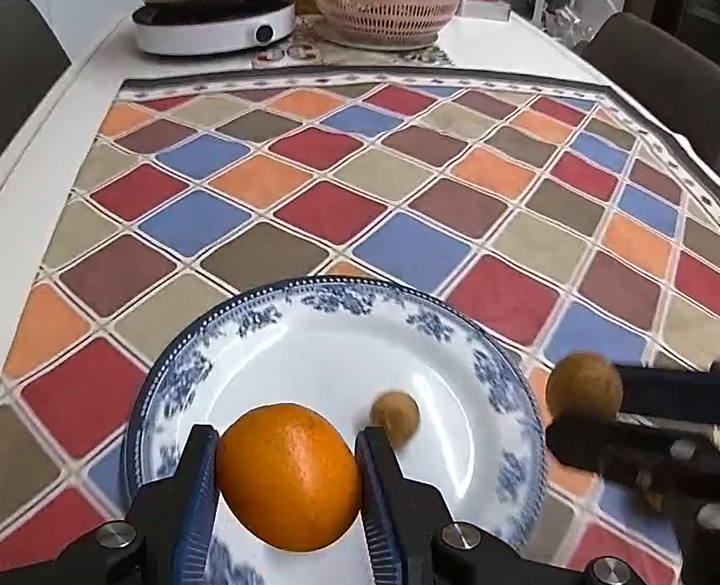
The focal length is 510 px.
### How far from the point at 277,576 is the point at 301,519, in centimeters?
13.8

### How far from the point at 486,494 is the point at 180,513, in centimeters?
19.6

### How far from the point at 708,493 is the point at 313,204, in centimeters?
35.7

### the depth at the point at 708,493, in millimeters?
91

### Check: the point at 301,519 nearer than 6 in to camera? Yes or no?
Yes.

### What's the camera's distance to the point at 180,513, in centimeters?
7.8

